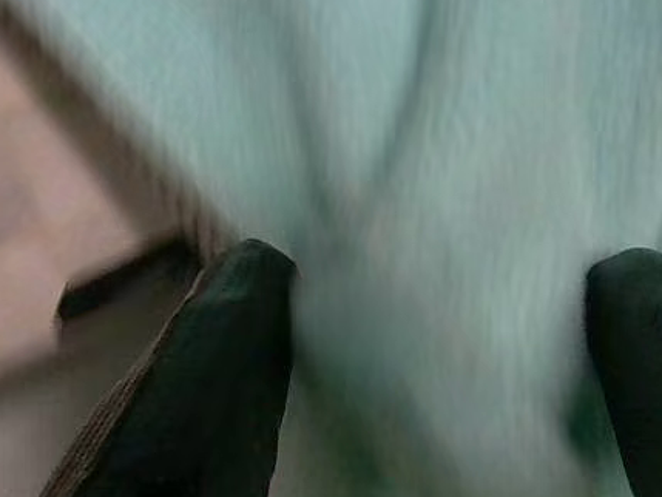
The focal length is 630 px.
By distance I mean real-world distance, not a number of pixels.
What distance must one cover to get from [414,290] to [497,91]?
0.098 ft

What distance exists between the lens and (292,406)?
9.0 cm

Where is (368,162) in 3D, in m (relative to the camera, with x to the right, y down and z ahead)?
(0.005, -0.012, 0.089)

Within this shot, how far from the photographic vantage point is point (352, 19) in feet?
0.29

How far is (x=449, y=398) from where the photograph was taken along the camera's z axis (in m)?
0.08

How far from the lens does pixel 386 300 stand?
86mm

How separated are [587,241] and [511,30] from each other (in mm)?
31

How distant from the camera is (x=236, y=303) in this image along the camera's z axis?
7.9cm

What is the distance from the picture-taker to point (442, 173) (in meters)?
0.09

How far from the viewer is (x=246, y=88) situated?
96 mm

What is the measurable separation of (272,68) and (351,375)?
46mm

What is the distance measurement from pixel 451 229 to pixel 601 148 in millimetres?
27

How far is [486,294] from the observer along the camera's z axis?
83mm

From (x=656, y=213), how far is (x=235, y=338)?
0.209 feet

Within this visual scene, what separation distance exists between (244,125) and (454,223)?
0.04 metres

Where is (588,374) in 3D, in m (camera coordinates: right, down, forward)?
(0.035, 0.017, 0.081)

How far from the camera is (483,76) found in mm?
85

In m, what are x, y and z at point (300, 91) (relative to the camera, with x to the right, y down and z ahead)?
(-0.004, -0.023, 0.093)

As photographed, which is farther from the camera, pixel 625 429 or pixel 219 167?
pixel 219 167
